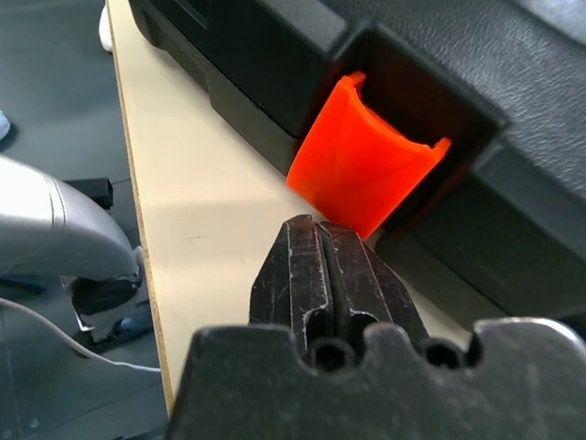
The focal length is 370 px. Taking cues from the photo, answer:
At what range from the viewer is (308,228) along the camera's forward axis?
84 millimetres

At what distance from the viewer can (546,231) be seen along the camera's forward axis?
6.6 cm

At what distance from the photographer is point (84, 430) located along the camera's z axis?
2.384 feet

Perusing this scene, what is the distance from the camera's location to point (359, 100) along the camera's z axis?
2.85 inches

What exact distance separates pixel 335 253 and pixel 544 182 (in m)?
0.040

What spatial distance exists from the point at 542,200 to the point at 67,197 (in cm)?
37.8

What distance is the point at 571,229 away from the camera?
0.066 metres

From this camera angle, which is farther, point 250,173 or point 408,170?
point 250,173

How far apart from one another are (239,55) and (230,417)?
8.3 centimetres

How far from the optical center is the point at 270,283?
0.224 feet

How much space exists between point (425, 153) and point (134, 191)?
0.300 ft

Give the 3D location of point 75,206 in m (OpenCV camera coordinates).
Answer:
(-0.209, -0.013, 0.350)

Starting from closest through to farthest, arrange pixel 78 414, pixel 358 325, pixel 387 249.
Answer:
pixel 358 325 < pixel 387 249 < pixel 78 414

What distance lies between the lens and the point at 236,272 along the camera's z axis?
113 millimetres

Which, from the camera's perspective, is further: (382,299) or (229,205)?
(229,205)

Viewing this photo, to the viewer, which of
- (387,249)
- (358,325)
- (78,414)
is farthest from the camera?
(78,414)

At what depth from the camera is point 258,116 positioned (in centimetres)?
10.6

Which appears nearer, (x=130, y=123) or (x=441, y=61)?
(x=441, y=61)

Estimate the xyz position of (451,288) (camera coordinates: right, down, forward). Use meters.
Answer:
(0.040, 0.017, 0.095)

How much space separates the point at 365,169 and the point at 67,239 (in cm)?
34.9

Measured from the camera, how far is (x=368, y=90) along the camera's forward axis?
0.081m

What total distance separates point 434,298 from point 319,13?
78 millimetres

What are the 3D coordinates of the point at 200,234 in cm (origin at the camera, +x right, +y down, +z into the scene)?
(-2.9, 0.4, 11.6)
